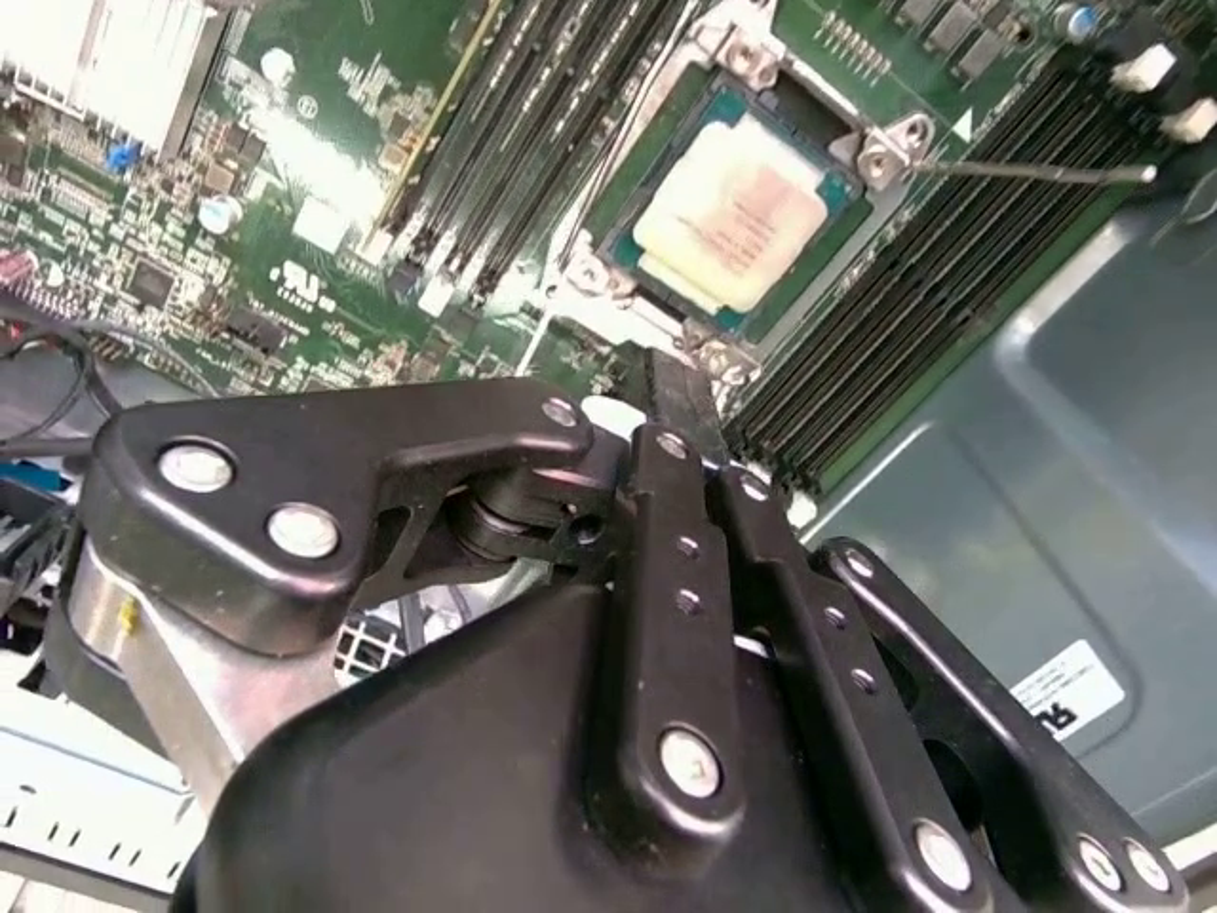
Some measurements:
Question: Edge to edge, how wide is the cpu @ (742,212)?
Answer: Around 43mm

Question: Checking: how far is the raised retention lever @ (1027,172) from my camera right now?
Answer: Around 163mm

